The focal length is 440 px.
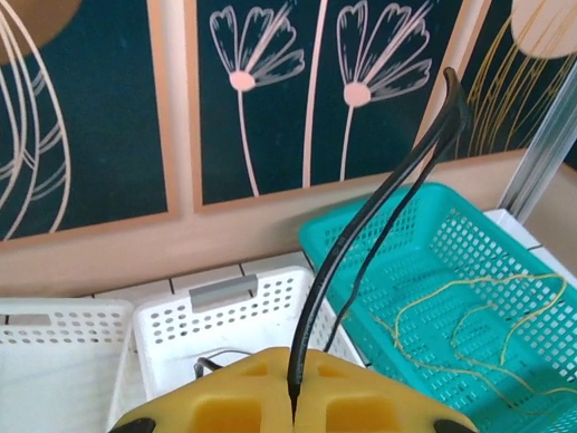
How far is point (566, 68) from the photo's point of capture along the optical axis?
647 mm

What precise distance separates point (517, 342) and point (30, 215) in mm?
610

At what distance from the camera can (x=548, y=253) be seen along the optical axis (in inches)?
28.43

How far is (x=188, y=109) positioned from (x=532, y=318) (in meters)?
0.491

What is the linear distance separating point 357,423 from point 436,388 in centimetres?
50.7

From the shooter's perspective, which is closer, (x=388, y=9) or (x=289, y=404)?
(x=289, y=404)

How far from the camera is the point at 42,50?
370mm

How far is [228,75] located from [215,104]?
0.113 feet

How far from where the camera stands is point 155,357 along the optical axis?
1.658 ft

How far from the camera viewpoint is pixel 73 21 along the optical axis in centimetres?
36.5

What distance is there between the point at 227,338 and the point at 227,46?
13.17 inches

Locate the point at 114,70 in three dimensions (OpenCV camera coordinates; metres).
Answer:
(-0.162, -0.135, 0.405)

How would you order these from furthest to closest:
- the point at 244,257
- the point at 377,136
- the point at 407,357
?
the point at 244,257 → the point at 377,136 → the point at 407,357

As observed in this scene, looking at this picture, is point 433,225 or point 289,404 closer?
point 289,404

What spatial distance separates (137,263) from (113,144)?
18.6 centimetres

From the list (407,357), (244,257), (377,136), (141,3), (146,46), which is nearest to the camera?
(141,3)

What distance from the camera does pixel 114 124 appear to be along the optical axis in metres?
0.439

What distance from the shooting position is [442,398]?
0.514m

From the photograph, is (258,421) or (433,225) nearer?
(258,421)

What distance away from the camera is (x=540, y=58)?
61.2 cm

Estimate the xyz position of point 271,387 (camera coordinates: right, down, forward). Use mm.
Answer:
(-3, 29, 74)

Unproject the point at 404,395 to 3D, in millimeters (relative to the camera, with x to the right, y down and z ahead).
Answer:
(19, 29, 72)

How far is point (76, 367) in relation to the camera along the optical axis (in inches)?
19.46
